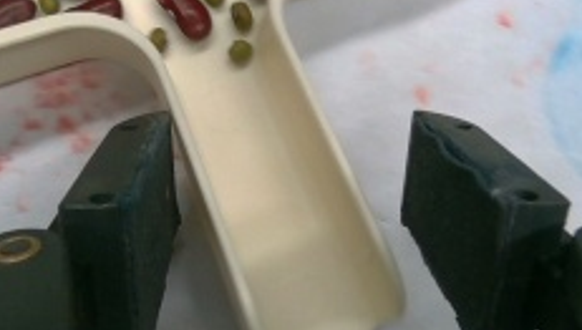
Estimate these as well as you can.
distant one of the small cream plastic dustpan near (283, 202), the spot at (117, 240) - The small cream plastic dustpan near (283, 202)
the spot at (222, 51) z-depth - 121 millimeters
range to the spot at (366, 263) - 113 millimeters
Distance (the spot at (81, 159), the small cream plastic dustpan near (283, 202)) - 42 millimeters
measured depth of the spot at (144, 157) - 81 millimeters
